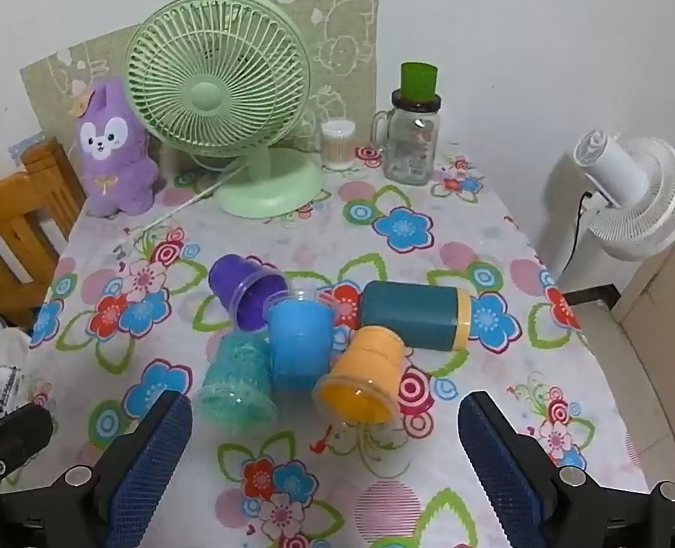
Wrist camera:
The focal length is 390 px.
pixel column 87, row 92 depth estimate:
18.5 in
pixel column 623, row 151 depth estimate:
22.7 in
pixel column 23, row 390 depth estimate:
13.9 in
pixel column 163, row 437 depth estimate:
3.6 in
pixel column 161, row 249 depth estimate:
20.1 in
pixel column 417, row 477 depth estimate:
12.1 in
